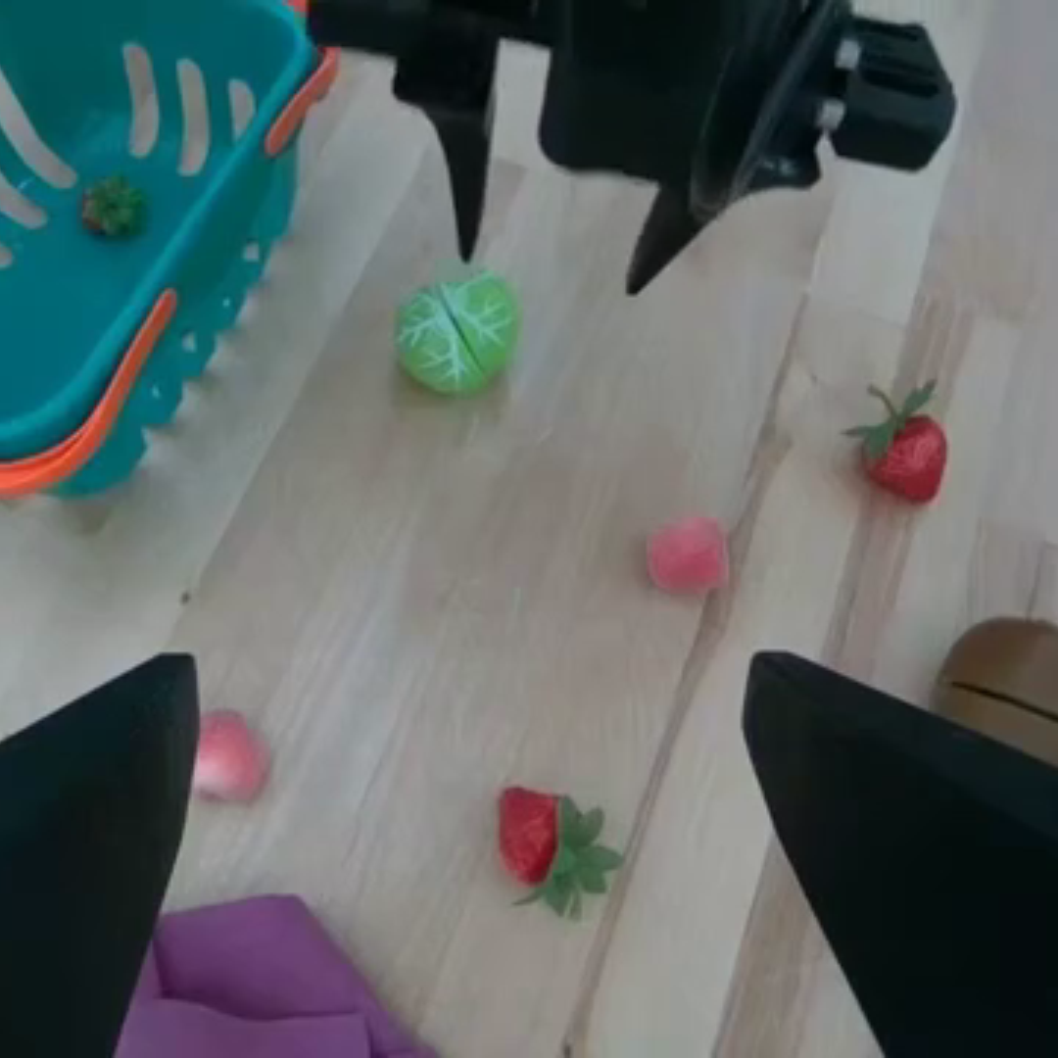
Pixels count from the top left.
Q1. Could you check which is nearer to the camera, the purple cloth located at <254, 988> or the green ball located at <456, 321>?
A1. the purple cloth

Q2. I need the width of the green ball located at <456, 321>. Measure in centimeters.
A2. about 4.8 cm

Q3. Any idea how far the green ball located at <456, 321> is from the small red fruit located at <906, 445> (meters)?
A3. about 0.183 m

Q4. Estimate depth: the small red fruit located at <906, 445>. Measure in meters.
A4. about 0.371 m

